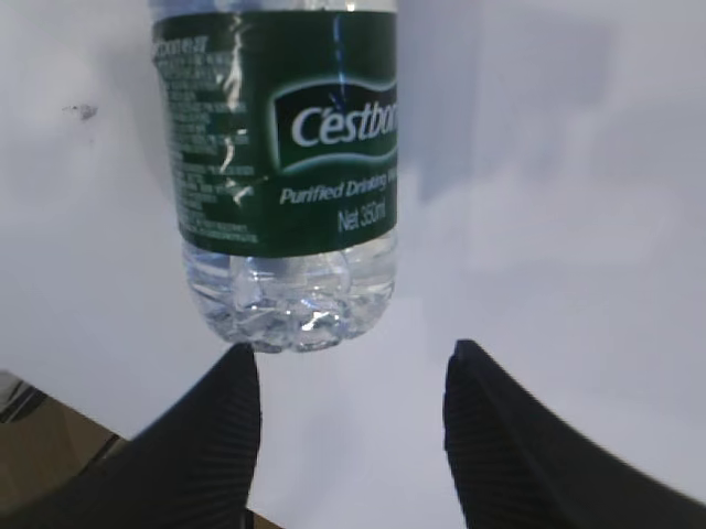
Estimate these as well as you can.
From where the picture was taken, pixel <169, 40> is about 4.7 inches away.
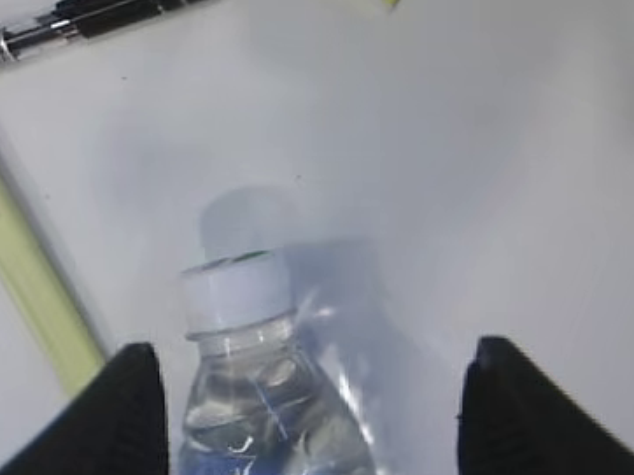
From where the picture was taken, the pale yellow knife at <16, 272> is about 10.9 inches away.
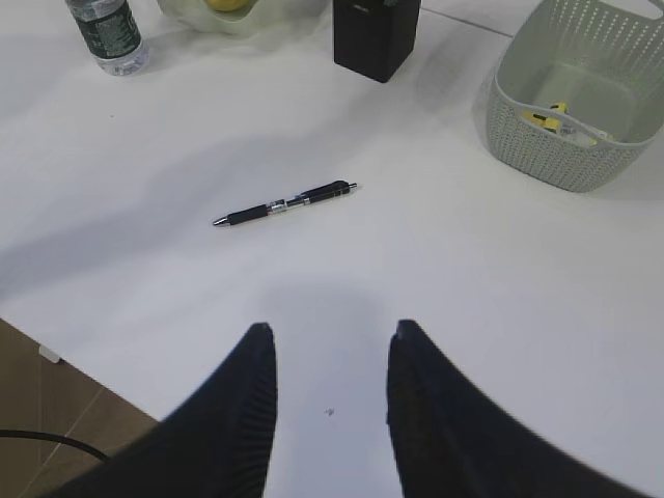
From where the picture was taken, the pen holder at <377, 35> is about 21.6 inches away.
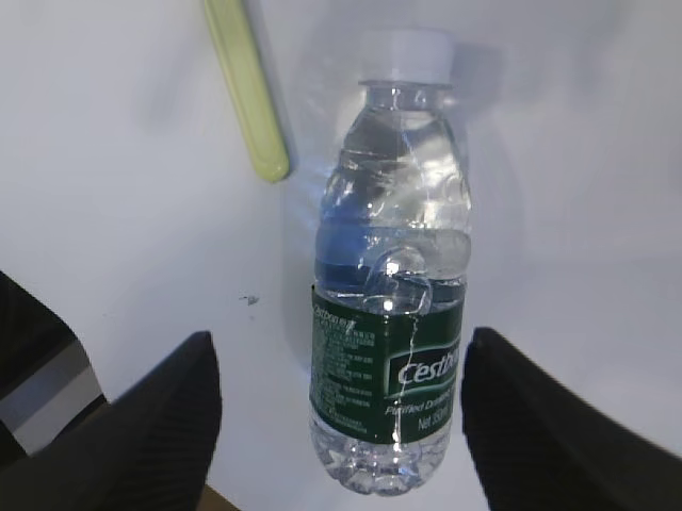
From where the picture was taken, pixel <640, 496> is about 2.4 inches away.
